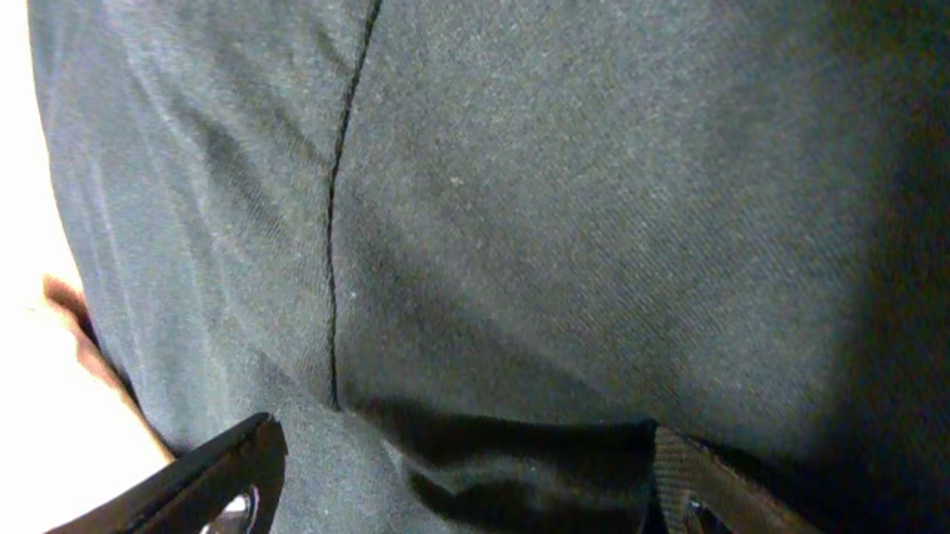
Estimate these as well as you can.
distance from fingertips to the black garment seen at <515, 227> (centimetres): 4
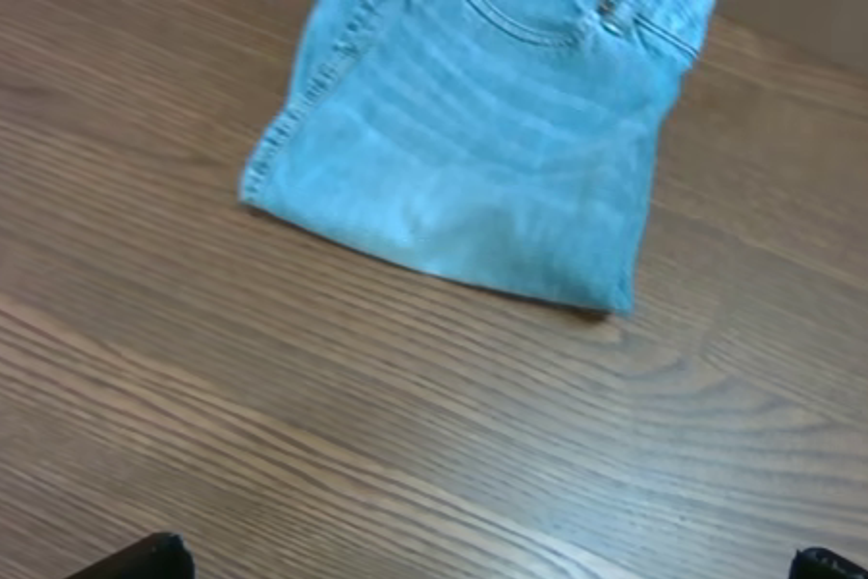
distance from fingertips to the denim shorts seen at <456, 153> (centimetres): 30
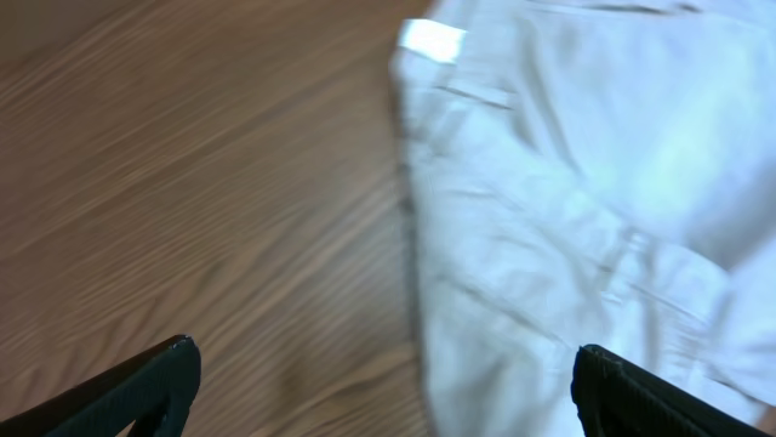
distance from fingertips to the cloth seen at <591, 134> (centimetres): 29
